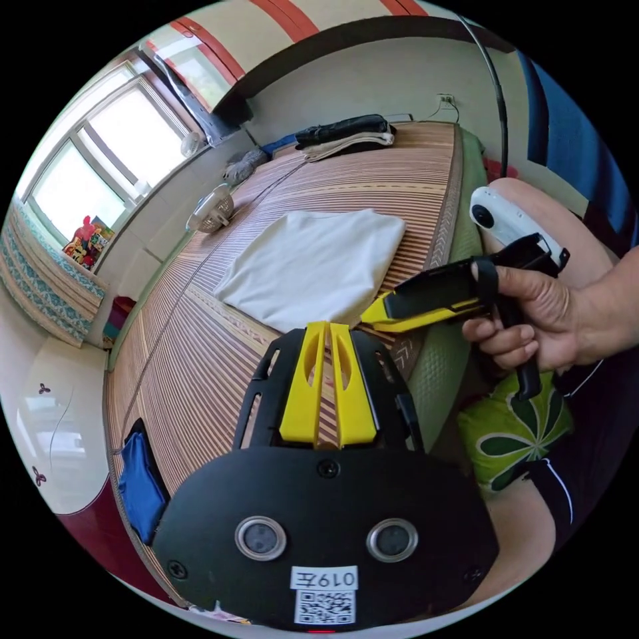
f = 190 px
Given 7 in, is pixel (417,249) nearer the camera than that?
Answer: no
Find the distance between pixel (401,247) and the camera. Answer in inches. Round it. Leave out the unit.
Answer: 11
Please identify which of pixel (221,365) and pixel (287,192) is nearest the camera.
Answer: pixel (221,365)
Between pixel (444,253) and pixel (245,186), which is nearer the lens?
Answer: pixel (444,253)
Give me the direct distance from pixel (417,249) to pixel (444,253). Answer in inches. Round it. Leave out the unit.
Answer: 2
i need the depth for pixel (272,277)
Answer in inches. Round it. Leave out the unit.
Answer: 14
